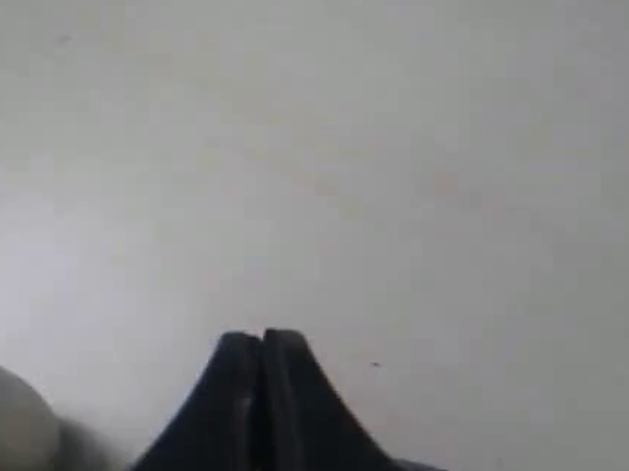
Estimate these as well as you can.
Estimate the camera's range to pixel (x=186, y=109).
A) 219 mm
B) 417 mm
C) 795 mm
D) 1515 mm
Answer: B
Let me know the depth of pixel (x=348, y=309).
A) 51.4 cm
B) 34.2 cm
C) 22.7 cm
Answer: B
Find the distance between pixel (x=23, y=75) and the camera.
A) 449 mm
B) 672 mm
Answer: A
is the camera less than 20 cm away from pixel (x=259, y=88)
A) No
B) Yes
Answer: A
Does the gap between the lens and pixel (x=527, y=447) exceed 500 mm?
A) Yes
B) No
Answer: B
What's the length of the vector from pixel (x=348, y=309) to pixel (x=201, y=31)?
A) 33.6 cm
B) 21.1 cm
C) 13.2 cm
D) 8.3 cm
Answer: B
